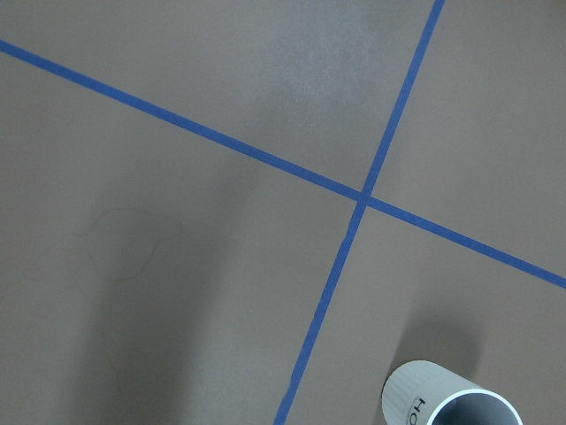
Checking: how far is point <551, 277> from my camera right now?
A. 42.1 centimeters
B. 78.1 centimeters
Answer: A. 42.1 centimeters
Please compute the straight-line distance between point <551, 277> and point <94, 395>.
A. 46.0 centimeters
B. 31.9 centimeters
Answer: A. 46.0 centimeters
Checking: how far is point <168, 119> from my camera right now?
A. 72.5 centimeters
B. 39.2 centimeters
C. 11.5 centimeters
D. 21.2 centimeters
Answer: B. 39.2 centimeters
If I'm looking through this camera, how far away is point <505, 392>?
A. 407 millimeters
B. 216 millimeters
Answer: A. 407 millimeters
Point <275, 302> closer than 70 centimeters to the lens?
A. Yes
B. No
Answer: A. Yes
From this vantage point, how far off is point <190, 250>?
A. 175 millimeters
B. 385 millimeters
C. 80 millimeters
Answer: B. 385 millimeters
